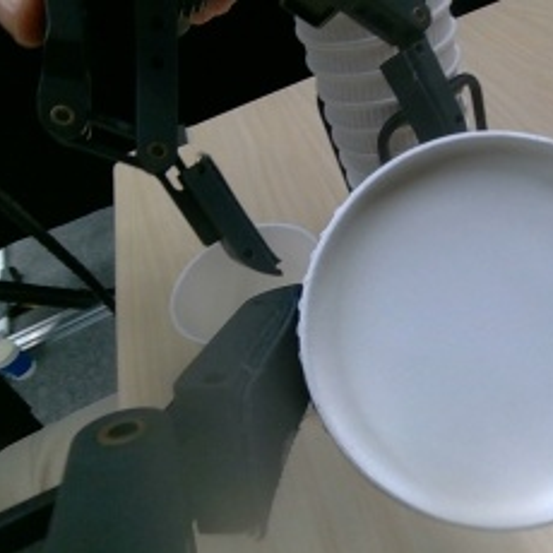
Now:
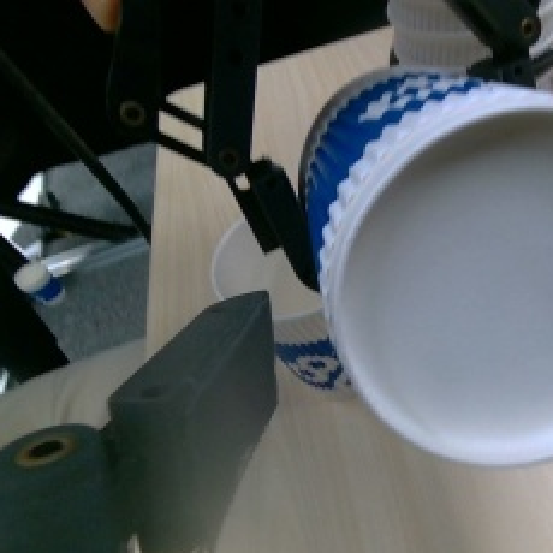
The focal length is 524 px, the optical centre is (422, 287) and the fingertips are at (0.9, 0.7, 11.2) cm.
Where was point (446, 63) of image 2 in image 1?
[369, 98]
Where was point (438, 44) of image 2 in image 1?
[360, 84]
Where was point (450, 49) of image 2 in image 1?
[371, 86]
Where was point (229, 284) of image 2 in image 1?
[193, 321]
